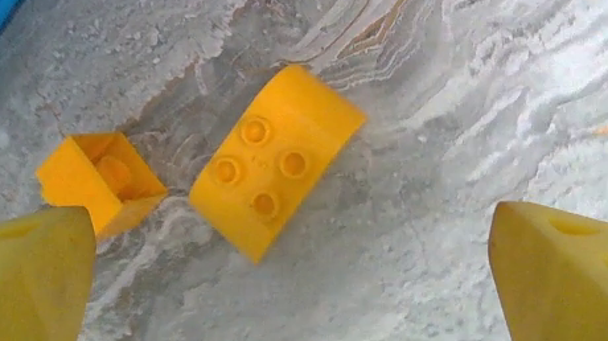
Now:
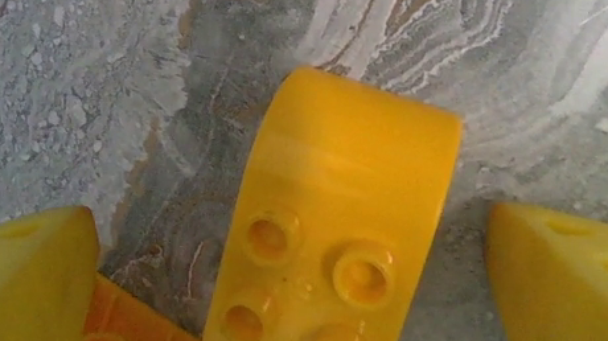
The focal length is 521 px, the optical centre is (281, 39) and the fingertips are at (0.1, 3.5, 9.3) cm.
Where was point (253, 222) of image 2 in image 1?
[251, 121]
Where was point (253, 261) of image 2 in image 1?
[243, 140]
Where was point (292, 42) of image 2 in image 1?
[289, 44]
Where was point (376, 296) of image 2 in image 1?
[297, 172]
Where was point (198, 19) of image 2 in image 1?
[245, 13]
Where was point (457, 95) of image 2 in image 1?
[360, 100]
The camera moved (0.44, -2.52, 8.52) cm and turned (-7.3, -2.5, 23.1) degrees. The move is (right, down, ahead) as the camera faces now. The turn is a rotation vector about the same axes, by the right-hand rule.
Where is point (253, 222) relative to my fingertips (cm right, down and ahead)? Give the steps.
Same point in image 1: (251, 121)
Lens distortion: small
Without the rotation = (251, 121) rotated by (7.3, 2.5, -23.1) degrees = (294, 56)
Shift in y = 56 - 222 = -166 px
Pixels from centre = 56 - 39 = 17 px
Depth = (focal length · move down - pixels from centre · move ahead) / shift = (521 · (-2.52) - 17 · 8.52) / (-166) = (-1312.92 - 144.84) / (-166) = -1457.76 / (-166) = 8.8 cm
Right of the camera = (x - centre x) · depth / focal length = (253 - 281) · 8.8 / 521 = -0.5 cm
Down from the camera = (y - centre y) · depth / focal length = (222 - 39) · 8.8 / 521 = 3.1 cm
Offset = (right, down, depth) - fingertips = (-0.5, 3.1, 8.8) - (0.1, 3.5, 9.3) = (-0.6, -0.4, -0.5) cm
Between the fingers? yes
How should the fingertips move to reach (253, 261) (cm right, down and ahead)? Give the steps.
Same point in image 1: (243, 140)
Lens distortion: small
Without the rotation = (243, 140) rotated by (7.3, 2.5, -23.1) degrees = (294, 76)
Shift in y = 76 - 261 = -185 px
Pixels from centre = 76 - 39 = 37 px
Depth = (focal length · move down - pixels from centre · move ahead) / shift = (521 · (-2.52) - 37 · 8.52) / (-185) = (-1312.92 - 315.24) / (-185) = -1628.16 / (-185) = 8.8 cm
Right of the camera = (x - centre x) · depth / focal length = (253 - 281) · 8.8 / 521 = -0.5 cm
Down from the camera = (y - centre y) · depth / focal length = (261 - 39) · 8.8 / 521 = 3.7 cm
Offset = (right, down, depth) - fingertips = (-0.5, 3.7, 8.8) - (0.1, 3.5, 9.3) = (-0.6, 0.2, -0.5) cm
Between the fingers? yes
